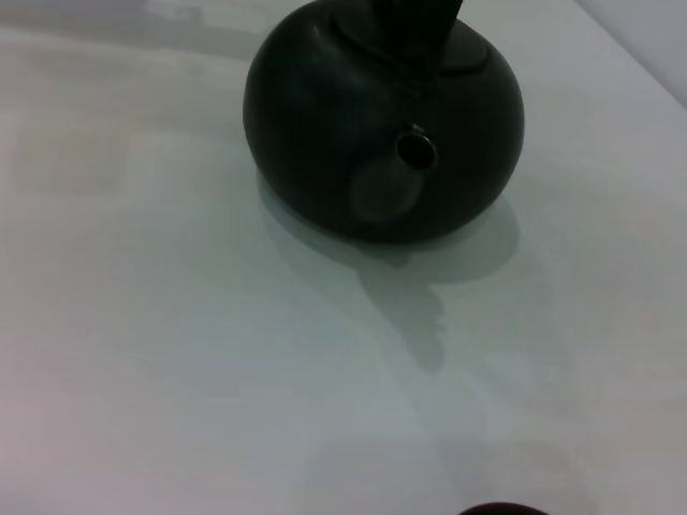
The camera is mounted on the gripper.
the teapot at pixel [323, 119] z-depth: 25.6 centimeters
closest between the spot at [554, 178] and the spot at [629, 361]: The spot at [629, 361]
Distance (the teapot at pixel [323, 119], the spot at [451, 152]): 5.2 centimeters
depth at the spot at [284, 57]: 27.0 centimeters
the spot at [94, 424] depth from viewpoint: 20.2 centimeters
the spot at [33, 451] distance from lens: 19.1 centimeters
